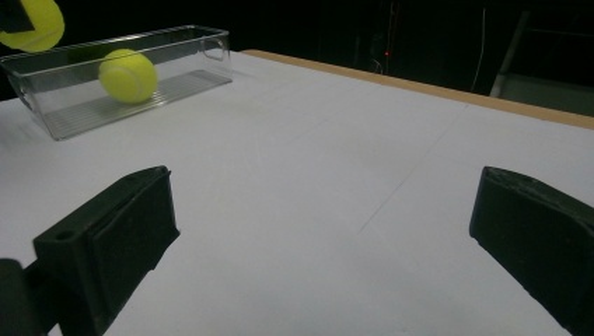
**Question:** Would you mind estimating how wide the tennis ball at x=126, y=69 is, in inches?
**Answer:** ~2.6 inches

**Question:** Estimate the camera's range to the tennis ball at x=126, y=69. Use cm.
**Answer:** ~34.8 centimeters

